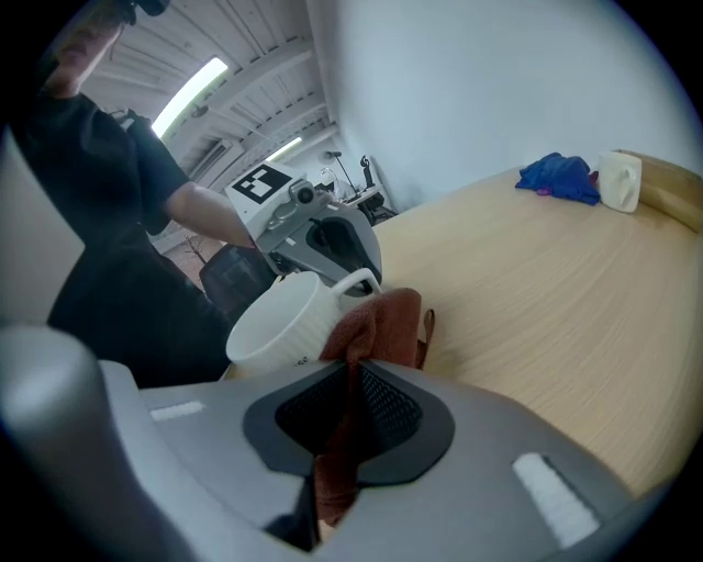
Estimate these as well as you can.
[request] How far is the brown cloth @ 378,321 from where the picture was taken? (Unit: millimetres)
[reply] Somewhere near 118 millimetres.
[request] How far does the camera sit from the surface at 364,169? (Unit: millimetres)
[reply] Maybe 2654 millimetres.
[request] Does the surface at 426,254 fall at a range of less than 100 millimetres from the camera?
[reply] no
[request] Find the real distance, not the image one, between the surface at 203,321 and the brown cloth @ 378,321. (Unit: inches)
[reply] Estimated: 13.6 inches.
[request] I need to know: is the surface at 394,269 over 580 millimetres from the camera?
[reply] no
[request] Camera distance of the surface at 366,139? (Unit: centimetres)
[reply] Somewhere near 208.5 centimetres.
